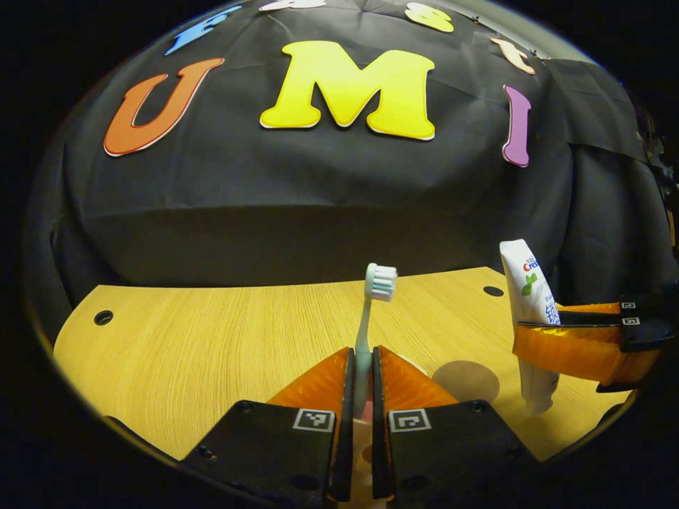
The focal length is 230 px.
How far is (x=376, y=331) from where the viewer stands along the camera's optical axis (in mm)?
327

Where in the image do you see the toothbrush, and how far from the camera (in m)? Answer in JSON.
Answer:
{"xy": [363, 359], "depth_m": 0.123}

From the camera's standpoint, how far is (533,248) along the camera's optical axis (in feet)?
2.053

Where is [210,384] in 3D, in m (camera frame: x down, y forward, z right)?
(0.170, 0.194, -0.160)

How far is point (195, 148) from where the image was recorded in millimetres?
319

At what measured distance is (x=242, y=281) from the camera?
44.7 centimetres

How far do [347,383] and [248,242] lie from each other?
383 mm

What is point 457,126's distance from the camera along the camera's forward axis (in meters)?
0.393

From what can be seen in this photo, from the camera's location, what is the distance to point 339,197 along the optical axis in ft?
1.393

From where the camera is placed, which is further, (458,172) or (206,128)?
(458,172)

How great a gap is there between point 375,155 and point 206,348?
1.565ft

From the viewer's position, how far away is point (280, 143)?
0.361 metres

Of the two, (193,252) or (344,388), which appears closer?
(344,388)

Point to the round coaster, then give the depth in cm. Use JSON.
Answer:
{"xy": [465, 380], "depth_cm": 21.1}

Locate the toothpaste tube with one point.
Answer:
(527, 283)

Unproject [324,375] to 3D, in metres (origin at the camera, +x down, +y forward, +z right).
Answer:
(0.072, 0.105, -0.010)

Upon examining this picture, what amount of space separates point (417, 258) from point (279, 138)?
1.398 feet

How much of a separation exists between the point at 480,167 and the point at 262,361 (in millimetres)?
638

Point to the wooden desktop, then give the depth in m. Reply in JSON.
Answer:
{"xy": [200, 339], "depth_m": 0.268}

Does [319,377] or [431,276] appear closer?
[319,377]

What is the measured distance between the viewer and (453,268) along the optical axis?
56.3 cm
